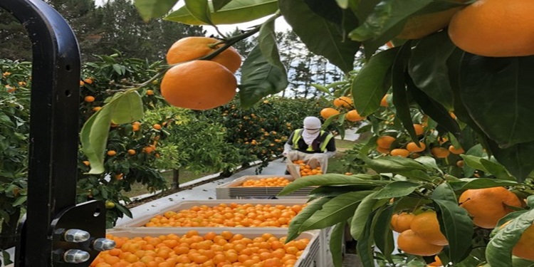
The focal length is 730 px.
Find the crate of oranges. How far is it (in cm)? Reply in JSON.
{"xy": [221, 213], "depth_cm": 427.7}
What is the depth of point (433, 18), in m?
1.771
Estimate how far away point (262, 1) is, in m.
1.922
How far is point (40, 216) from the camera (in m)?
1.921
